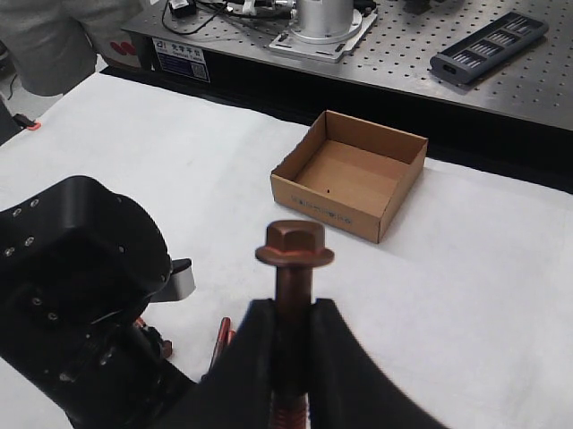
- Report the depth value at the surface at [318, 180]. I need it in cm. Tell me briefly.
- In this image, the depth of the surface at [318, 180] is roughly 59.3 cm.
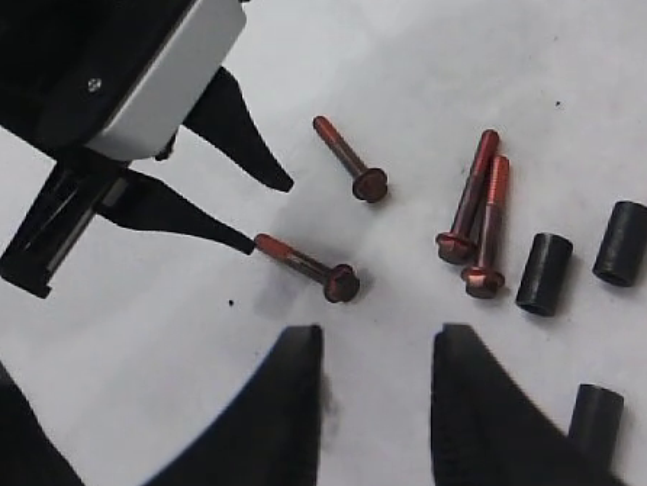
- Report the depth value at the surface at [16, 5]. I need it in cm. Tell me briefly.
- In this image, the depth of the surface at [16, 5] is roughly 24.3 cm.
